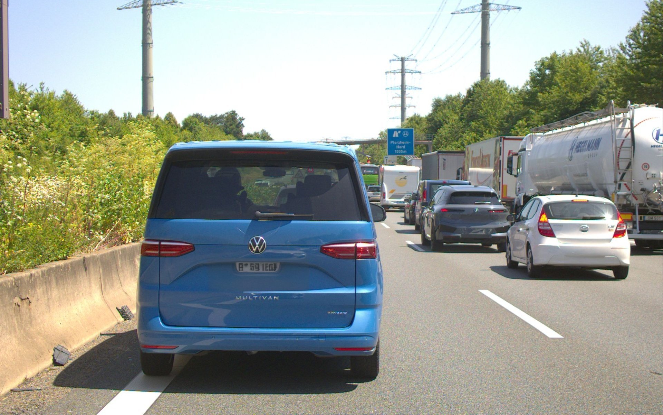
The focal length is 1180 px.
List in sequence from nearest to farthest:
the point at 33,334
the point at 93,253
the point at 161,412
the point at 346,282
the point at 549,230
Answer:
the point at 161,412 < the point at 346,282 < the point at 33,334 < the point at 93,253 < the point at 549,230

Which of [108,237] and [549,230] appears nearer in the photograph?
[108,237]

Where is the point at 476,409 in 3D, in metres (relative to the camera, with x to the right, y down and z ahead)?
(1.04, 1.44, 8.34)

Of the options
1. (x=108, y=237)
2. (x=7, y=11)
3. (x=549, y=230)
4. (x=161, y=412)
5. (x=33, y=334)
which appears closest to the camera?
(x=161, y=412)

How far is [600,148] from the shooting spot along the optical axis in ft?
105

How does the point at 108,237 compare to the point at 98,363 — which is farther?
the point at 108,237

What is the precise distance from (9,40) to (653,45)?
6665cm

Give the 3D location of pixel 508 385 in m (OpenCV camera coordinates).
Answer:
(1.42, 1.43, 9.37)

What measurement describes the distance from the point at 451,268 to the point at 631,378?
13.5m

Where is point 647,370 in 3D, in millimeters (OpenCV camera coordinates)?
(2767, 1438, 10288)

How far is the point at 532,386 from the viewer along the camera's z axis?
30.4 feet

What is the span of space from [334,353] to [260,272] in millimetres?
785

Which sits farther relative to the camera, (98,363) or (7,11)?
(7,11)

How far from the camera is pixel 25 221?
1034cm

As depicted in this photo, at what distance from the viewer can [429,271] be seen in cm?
2215

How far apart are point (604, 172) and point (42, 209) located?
881 inches

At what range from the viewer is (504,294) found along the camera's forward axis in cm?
1753

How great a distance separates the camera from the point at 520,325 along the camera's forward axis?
533 inches

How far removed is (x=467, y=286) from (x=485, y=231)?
10.5m

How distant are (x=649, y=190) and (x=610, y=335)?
18.0 metres

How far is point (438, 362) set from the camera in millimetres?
10508

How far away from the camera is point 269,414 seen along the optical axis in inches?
313

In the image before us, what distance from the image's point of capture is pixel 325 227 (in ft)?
28.1
